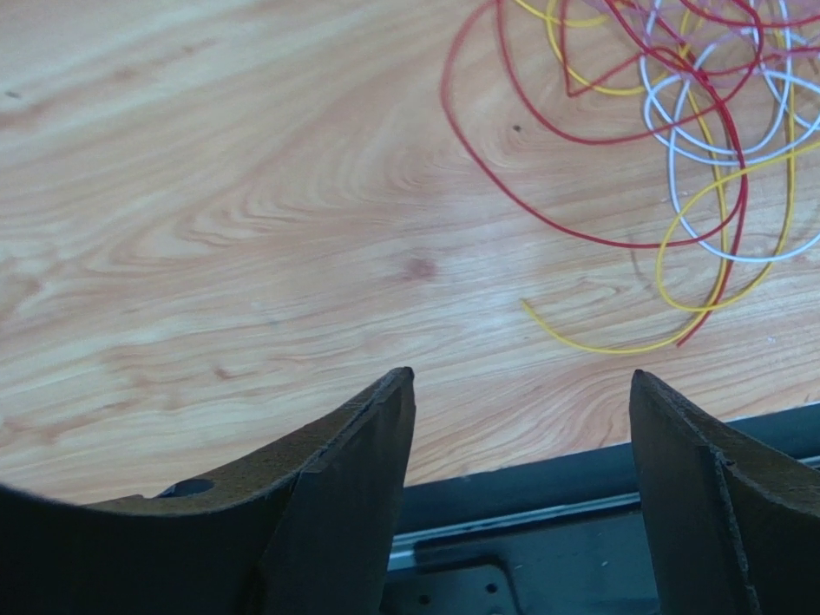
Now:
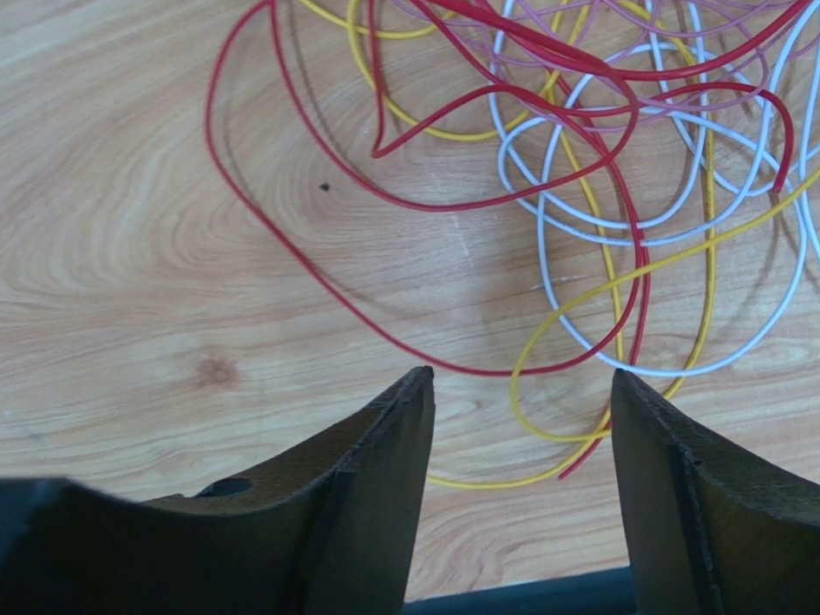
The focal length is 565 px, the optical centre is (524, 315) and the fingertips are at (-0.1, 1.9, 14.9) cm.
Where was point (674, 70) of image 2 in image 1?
[768, 46]
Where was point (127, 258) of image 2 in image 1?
[364, 182]
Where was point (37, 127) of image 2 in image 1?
[314, 89]
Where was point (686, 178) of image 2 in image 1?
[774, 119]
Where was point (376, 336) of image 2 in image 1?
[545, 238]
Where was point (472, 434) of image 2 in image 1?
[611, 313]
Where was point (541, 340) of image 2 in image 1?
[669, 241]
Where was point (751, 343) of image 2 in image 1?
[819, 237]
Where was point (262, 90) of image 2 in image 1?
[477, 62]
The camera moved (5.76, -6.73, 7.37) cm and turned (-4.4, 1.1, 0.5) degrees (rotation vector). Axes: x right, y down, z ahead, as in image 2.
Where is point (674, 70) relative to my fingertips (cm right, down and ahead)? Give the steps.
Match in image 1: (768, 46)
Lens distortion: small
With the camera's turn undone = (768, 46) rotated by (4.4, -1.1, -0.5) degrees = (762, -9)
Disparity in x = 762 - 674 = 88 px
Pixels from centre = 762 - 524 = 238 px
Depth = (focal length * move right - pixels from centre * move ahead) / disparity = (565 * 5.76 - 238 * 7.37) / 88 = (3254.4 - 1754.06) / 88 = 1500.34 / 88 = 17.0 cm
Right of the camera = (x - centre x) * depth / focal length = (674 - 524) * 17.0 / 565 = 4.5 cm
Down from the camera = (y - centre y) * depth / focal length = (70 - 315) * 17.0 / 565 = -7.4 cm
Offset = (right, down, depth) - fingertips = (4.5, -7.4, 17.0) - (-0.1, 1.9, 14.9) = (4.6, -9.3, 2.1) cm
Between the fingers? no
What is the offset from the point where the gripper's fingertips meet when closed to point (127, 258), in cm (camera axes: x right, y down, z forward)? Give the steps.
Match in image 1: (364, 182)
Lens distortion: small
With the camera's turn undone = (364, 182) rotated by (4.4, -1.1, -0.5) degrees = (347, 136)
Disparity in x = 347 - 127 = 220 px
Pixels from centre = 347 - 524 = -177 px
Depth = (focal length * move right - pixels from centre * move ahead) / disparity = (565 * 5.76 - (-177) * 7.37) / 220 = (3254.4 - (-1304.49)) / 220 = 4558.89 / 220 = 20.7 cm
Right of the camera ≈ -14.7 cm
Down from the camera ≈ -2.2 cm
Offset = (right, down, depth) - fingertips = (-14.7, -2.2, 20.7) - (-0.1, 1.9, 14.9) = (-14.6, -4.1, 5.8) cm
Between the fingers? no
